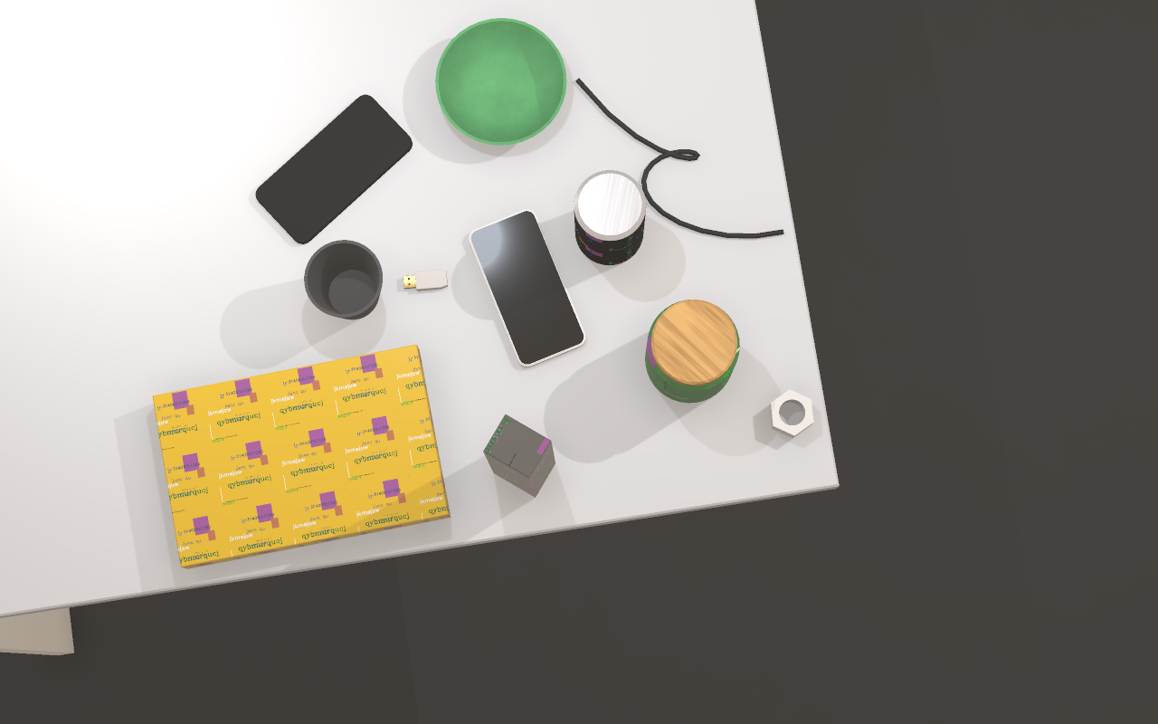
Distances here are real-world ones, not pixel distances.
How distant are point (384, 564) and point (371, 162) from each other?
2.484 ft

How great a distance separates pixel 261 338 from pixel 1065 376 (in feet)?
3.719

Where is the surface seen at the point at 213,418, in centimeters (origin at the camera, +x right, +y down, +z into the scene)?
(-34.3, 5.3, 198.0)

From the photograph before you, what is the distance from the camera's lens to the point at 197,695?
2629 mm

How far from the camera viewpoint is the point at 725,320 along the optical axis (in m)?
1.914

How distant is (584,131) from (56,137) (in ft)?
1.692

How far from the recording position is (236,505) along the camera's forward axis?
6.454 feet

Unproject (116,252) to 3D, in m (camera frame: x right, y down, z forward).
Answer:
(-0.448, -0.106, 2.040)

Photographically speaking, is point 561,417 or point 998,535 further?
point 998,535

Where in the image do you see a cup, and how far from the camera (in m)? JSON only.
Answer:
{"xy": [344, 280], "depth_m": 2.030}

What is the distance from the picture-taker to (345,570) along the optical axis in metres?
2.651

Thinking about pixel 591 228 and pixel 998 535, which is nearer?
pixel 591 228

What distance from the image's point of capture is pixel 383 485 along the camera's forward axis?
196.9 cm

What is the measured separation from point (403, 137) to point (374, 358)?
0.224 metres

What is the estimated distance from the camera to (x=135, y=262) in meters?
2.039

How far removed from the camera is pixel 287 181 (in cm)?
204.1

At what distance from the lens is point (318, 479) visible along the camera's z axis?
6.464ft

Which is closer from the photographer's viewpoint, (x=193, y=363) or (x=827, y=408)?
(x=193, y=363)
